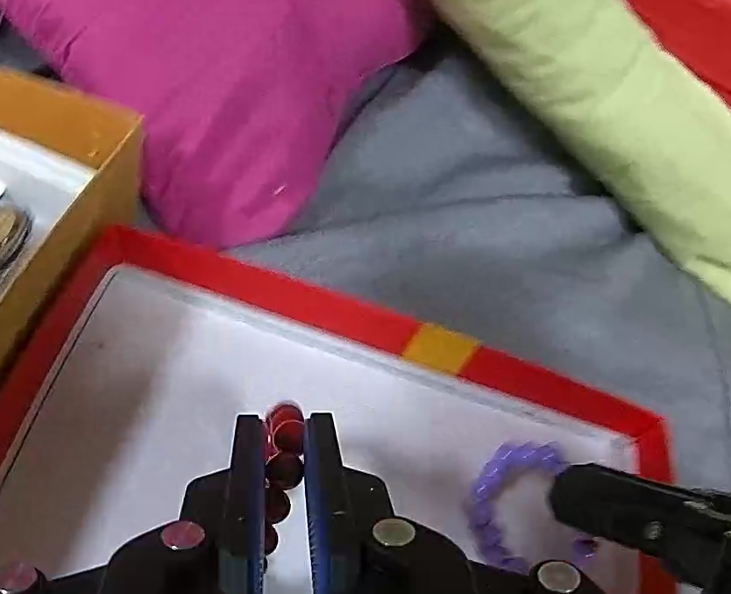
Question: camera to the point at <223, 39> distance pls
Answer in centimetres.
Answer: It's about 22.2 cm away.

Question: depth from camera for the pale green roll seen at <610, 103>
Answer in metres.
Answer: 0.326 m, roughly.

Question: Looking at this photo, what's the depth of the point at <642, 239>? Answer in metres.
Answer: The camera is 0.398 m from the point at <642, 239>.

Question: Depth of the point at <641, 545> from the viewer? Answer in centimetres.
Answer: It's roughly 12.8 cm from the lens.

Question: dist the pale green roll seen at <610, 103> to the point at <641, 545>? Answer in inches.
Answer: Around 11.6 in.

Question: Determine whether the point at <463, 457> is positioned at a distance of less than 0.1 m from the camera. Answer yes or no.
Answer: no

